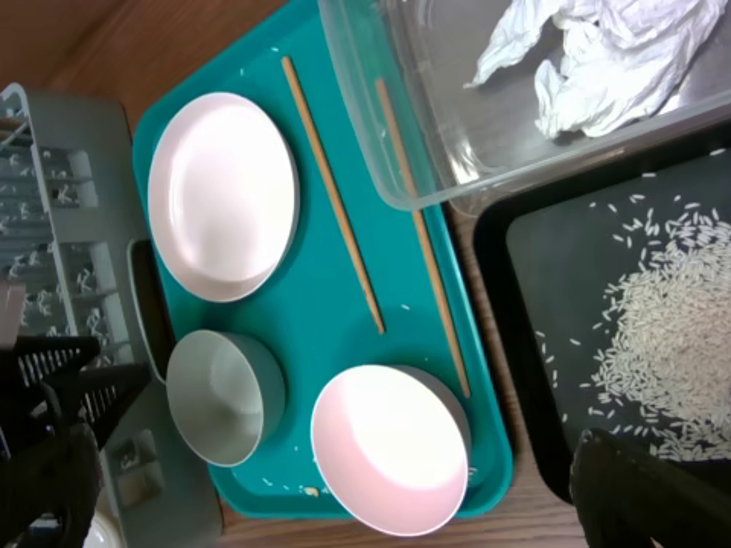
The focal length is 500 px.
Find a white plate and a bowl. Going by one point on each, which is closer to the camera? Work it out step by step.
White plate: pixel (221, 175), depth ≈ 46.0 cm
Bowl: pixel (390, 426), depth ≈ 37.7 cm
Depths: 37.7 < 46.0
Closer to the camera: bowl
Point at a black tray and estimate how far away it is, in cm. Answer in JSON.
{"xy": [539, 230], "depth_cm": 31.7}
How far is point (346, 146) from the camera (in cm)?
38.9
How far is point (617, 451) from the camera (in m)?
0.081
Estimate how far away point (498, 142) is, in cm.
32.3
